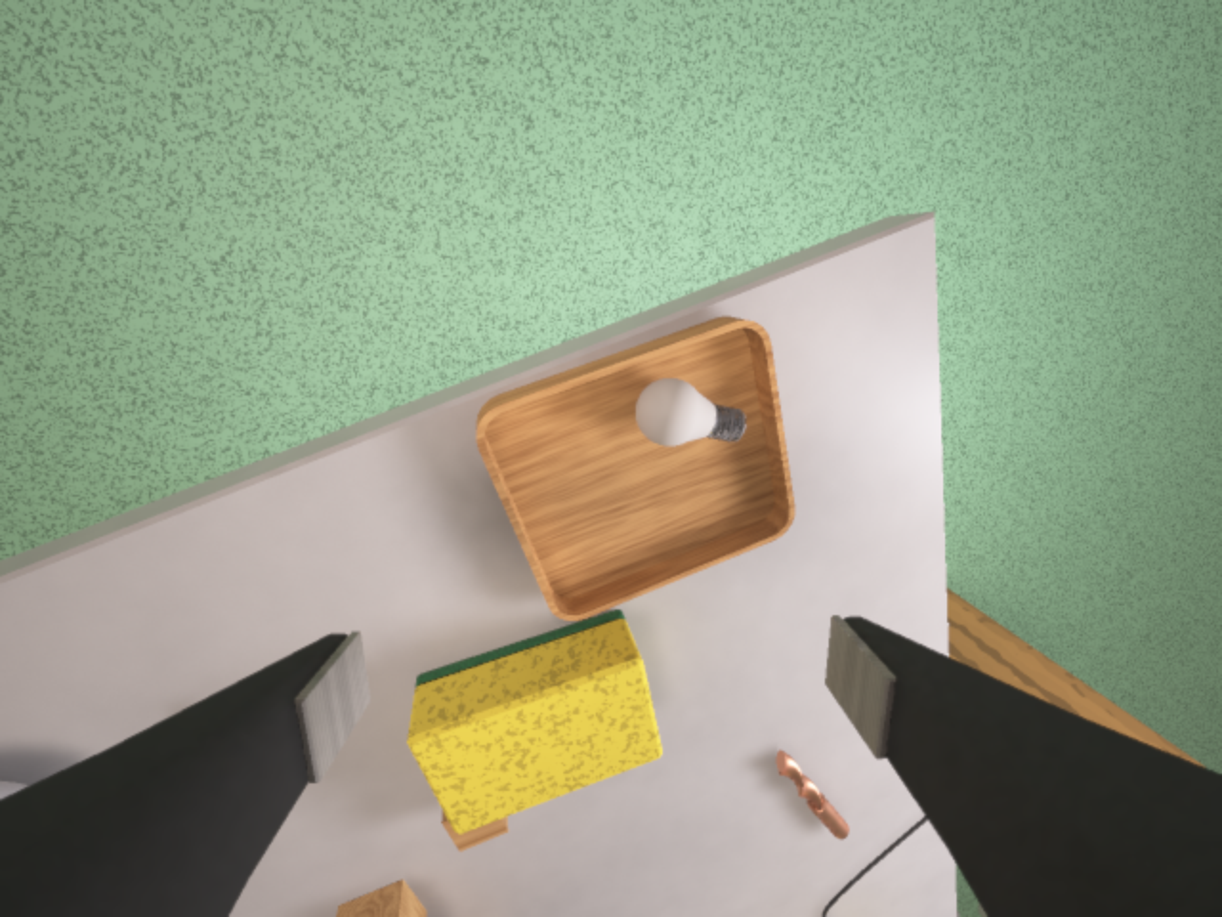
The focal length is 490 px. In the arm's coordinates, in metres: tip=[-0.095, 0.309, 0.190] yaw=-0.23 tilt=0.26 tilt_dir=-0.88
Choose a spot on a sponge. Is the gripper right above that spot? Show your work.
Sponge: pixel (533, 721)
Spot straight below the gripper: (543, 472)
Offset right in the picture ≈ -0.014 m
Offset up in the picture ≈ -0.096 m
Picture right, in the arm's axes = (cos(yaw), sin(yaw)) = (cos(-0.23), sin(-0.23)) = (0.974, -0.228)
Picture up, in the arm's axes = (-sin(yaw), cos(yaw)) = (0.228, 0.974)
Move = offset right * picture right + offset up * picture up = -0.014 * (0.974, -0.228) + (-0.096) * (0.228, 0.974) = (-0.036, -0.090) m
Target = tip + move = (-0.095, 0.309) + (-0.036, -0.090) = (-0.131, 0.219) m
Distance to move = sqrt((-0.036)^2 + (-0.090)^2) = 0.097 m
Lined up (within 0.02 m)? 0.097 >= 0.02, so no
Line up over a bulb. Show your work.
Bulb: pixel (684, 415)
Spot straight below the gripper: (543, 472)
Offset right in the picture ≈ 0.049 m
Offset up in the picture ≈ 0.027 m
Picture right, in the arm's axes = (cos(yaw), sin(yaw)) = (cos(-0.23), sin(-0.23)) = (0.974, -0.228)
Picture up, in the arm's axes = (-sin(yaw), cos(yaw)) = (0.228, 0.974)
Move = offset right * picture right + offset up * picture up = 0.049 * (0.974, -0.228) + 0.027 * (0.228, 0.974) = (0.054, 0.015) m
Target = tip + move = (-0.095, 0.309) + (0.054, 0.015) = (-0.041, 0.324) m
Distance to move = sqrt(0.054^2 + 0.015^2) = 0.056 m
Already lined up (within 0.02 m)? 0.056 >= 0.02, so no
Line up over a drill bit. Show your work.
Drill bit: pixel (814, 799)
Spot straight below the gripper: (543, 472)
Offset right in the picture ≈ 0.159 m
Offset up in the picture ≈ -0.246 m
Picture right, in the arm's axes = (cos(yaw), sin(yaw)) = (cos(-0.23), sin(-0.23)) = (0.974, -0.228)
Picture up, in the arm's axes = (-sin(yaw), cos(yaw)) = (0.228, 0.974)
Move = offset right * picture right + offset up * picture up = 0.159 * (0.974, -0.228) + (-0.246) * (0.228, 0.974) = (0.099, -0.276) m
Target = tip + move = (-0.095, 0.309) + (0.099, -0.276) = (0.004, 0.033) m
Distance to move = sqrt(0.099^2 + (-0.276)^2) = 0.293 m
Already lined up (within 0.02 m)? 0.293 >= 0.02, so no
